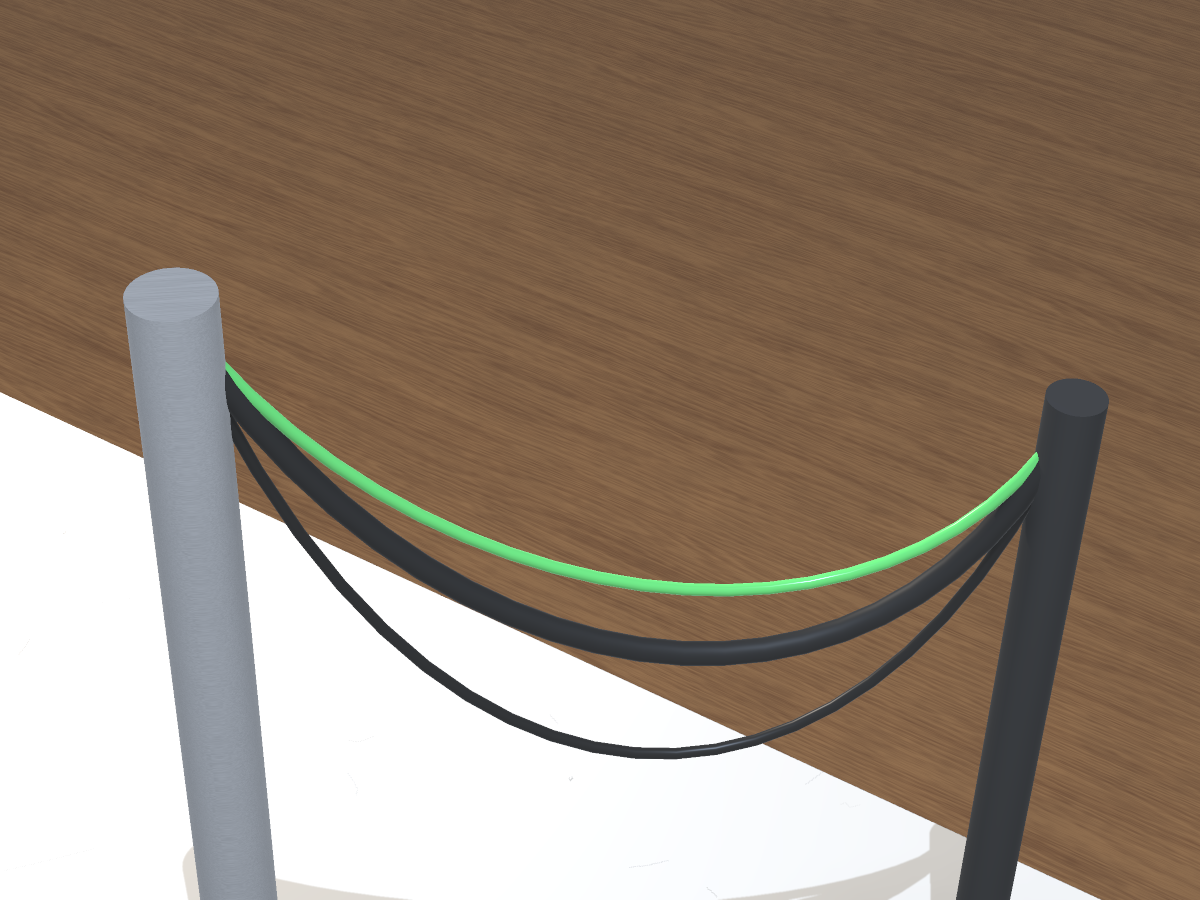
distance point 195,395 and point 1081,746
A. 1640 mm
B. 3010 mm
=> A
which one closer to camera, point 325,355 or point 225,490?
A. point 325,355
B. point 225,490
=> B
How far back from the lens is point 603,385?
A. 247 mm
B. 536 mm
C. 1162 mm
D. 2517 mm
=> D
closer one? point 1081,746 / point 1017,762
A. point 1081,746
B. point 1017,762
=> B
